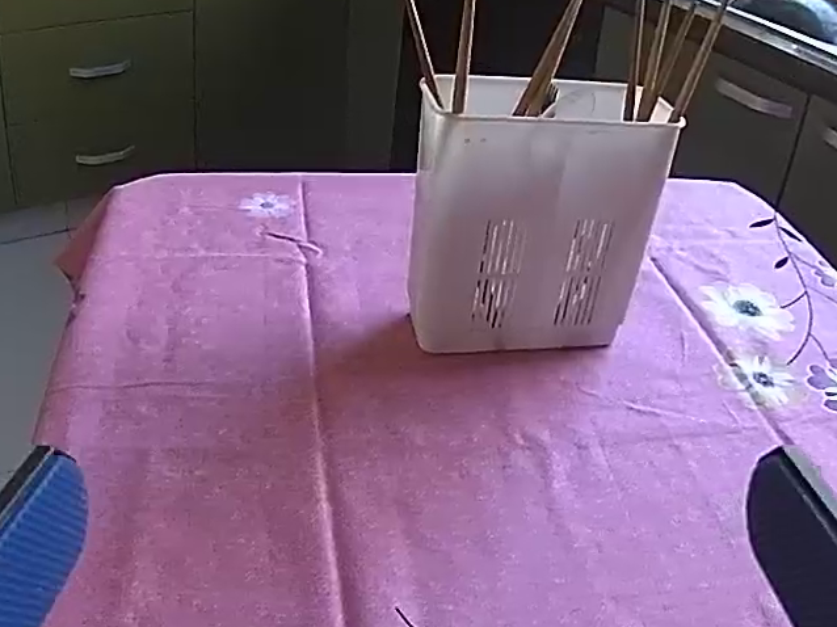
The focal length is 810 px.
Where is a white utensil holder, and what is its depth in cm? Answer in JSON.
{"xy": [535, 218], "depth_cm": 44.3}
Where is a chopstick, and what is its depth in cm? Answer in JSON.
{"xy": [556, 46], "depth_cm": 45.3}
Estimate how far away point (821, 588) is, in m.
0.084
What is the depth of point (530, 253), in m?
0.455
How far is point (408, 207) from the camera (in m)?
0.648
